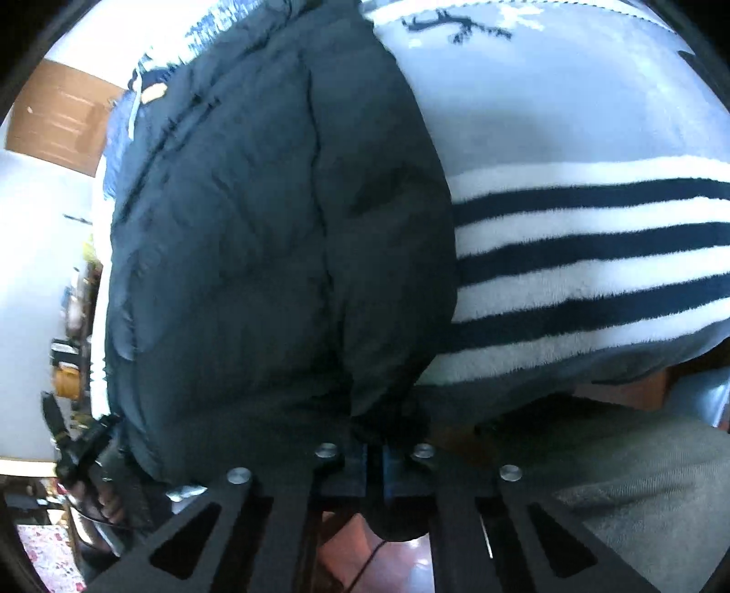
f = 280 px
**Question:** From this vantage point, how far off is the dark puffer jacket seen at (273, 237)? Answer in a sentence.
**Answer:** The distance between the camera and the dark puffer jacket seen at (273, 237) comes out to 14.8 cm.

**Question:** From where this photo was taken, how far away is the striped blanket seen at (593, 255)? Answer in a sentence.
**Answer:** The striped blanket seen at (593, 255) lies at roughly 8.1 cm from the camera.

**Question:** How far back from the lens is the surface at (289, 393)? Answer in a sentence.
**Answer:** The range from the camera to the surface at (289, 393) is 13.7 cm.

**Question:** Distance between the surface at (289, 393) and the dark puffer jacket seen at (273, 237) please
Answer in a sentence.
**Answer:** The real-world distance between the surface at (289, 393) and the dark puffer jacket seen at (273, 237) is approximately 8.7 cm.

**Question:** Camera distance of the surface at (518, 256)? Answer in a sentence.
**Answer:** The surface at (518, 256) lies at roughly 9.5 cm from the camera.

**Question:** Estimate the camera's range to the surface at (494, 386). Answer in a sentence.
**Answer:** The depth of the surface at (494, 386) is 10.2 cm.

**Question:** Compute the depth of the surface at (373, 429) in camera coordinates. Answer in a sentence.
**Answer:** In camera coordinates, the surface at (373, 429) has a depth of 10.4 cm.

